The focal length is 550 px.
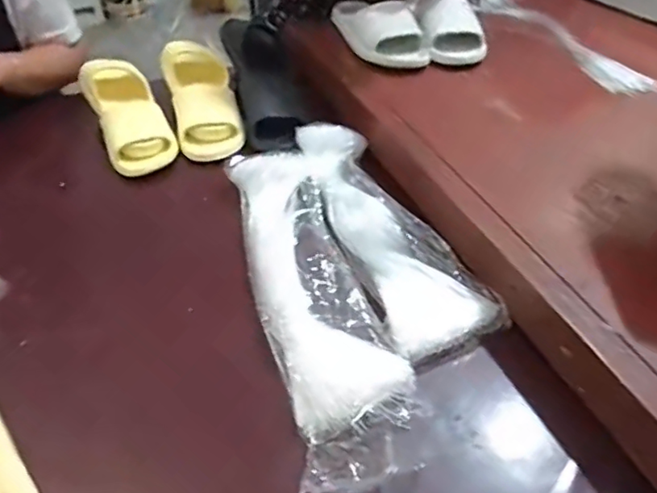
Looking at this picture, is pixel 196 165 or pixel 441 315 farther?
pixel 196 165

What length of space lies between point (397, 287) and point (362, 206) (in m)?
0.133

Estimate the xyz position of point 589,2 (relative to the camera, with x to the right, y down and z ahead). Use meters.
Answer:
(0.536, -0.504, 1.181)

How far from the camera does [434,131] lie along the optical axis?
2.699ft

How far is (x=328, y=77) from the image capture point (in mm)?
996

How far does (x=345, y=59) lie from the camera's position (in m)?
1.021

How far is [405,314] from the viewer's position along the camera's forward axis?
2.039 feet

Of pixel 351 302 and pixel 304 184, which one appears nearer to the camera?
pixel 351 302

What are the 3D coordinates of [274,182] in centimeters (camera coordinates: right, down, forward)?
(-7.6, -8.8, 76.1)

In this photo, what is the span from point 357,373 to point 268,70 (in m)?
0.638

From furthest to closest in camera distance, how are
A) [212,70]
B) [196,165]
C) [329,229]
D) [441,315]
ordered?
[212,70] > [196,165] > [329,229] > [441,315]

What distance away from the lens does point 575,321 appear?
554 millimetres

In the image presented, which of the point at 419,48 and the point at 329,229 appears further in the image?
the point at 419,48

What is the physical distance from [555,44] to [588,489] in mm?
795

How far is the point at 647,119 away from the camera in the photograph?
84.3cm

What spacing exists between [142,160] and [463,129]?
48.7 centimetres

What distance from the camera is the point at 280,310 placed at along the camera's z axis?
61.6 cm

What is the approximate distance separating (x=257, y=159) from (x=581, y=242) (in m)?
0.428

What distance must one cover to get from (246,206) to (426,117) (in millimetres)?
309

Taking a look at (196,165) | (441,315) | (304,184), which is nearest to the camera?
(441,315)

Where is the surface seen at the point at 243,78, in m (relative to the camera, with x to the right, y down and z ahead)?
(-0.150, -0.294, 0.963)

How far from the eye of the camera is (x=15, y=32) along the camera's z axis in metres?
0.947

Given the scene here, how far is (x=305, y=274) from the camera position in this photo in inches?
25.59
